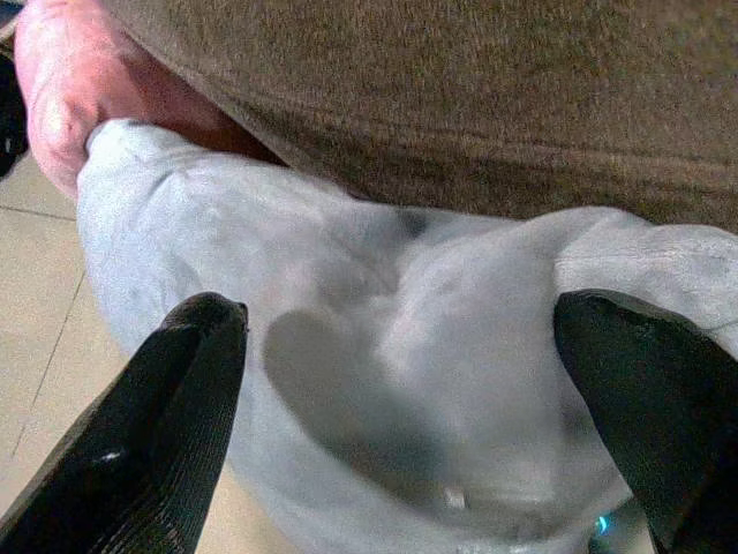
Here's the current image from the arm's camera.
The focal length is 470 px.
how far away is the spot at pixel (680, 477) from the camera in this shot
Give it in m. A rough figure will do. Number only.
0.07
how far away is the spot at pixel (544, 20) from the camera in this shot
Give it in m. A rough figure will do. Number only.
0.10
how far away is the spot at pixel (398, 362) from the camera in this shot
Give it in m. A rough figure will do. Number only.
0.11
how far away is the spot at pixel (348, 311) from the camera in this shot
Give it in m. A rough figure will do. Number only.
0.12
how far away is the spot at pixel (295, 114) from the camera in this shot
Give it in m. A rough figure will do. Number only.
0.16
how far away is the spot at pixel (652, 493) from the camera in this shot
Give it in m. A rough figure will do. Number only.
0.08
